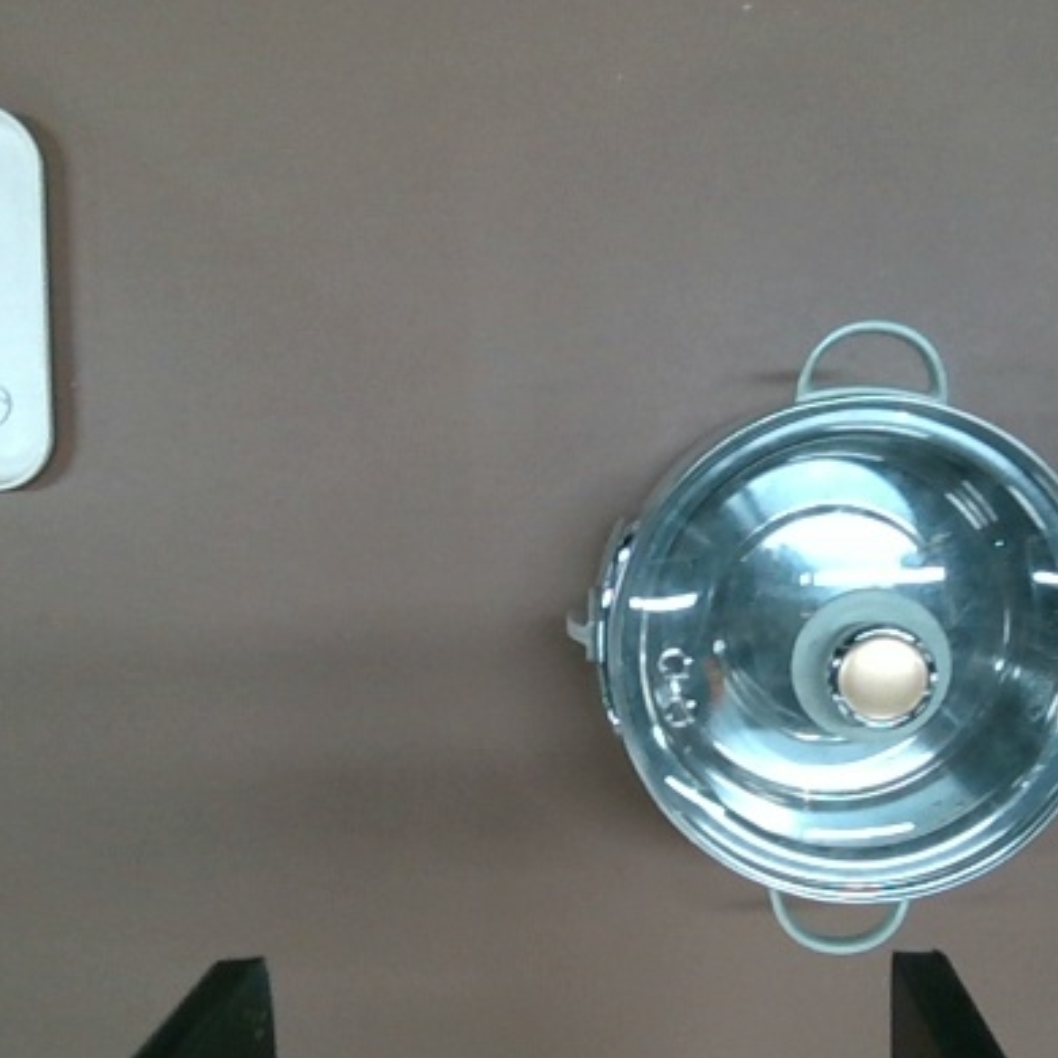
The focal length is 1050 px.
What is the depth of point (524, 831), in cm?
64.3
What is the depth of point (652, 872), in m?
0.644
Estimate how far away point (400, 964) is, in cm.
65.4
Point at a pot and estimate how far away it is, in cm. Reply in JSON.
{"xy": [847, 628], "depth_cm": 45.1}
